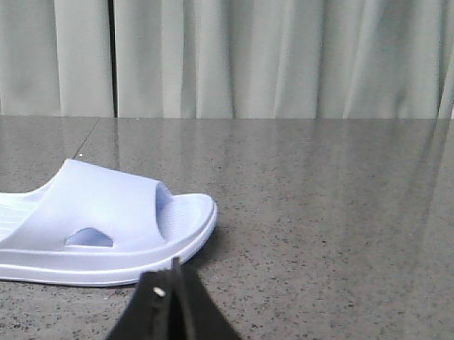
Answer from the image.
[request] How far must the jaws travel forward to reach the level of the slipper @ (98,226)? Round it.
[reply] 18cm.
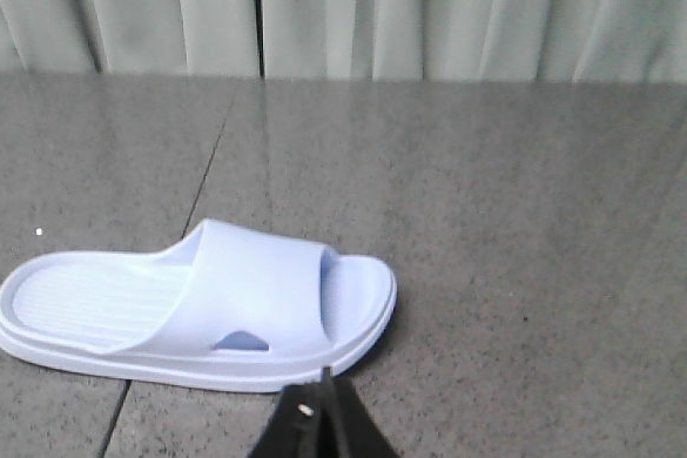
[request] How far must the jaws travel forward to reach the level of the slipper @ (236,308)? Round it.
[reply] 19cm.
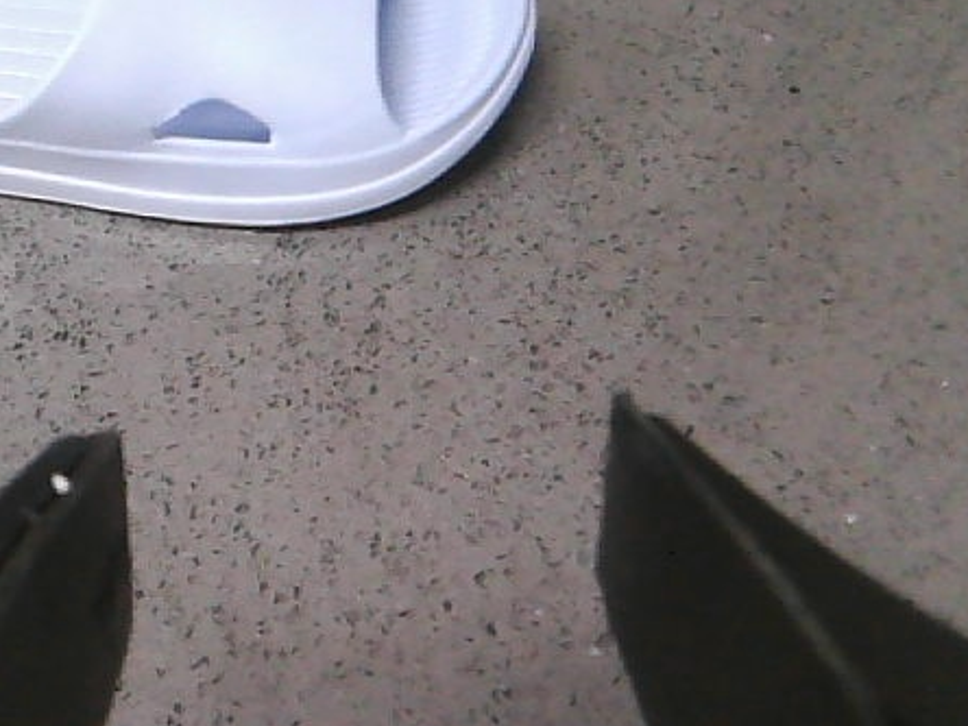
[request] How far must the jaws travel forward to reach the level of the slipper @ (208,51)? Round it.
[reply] 18cm.
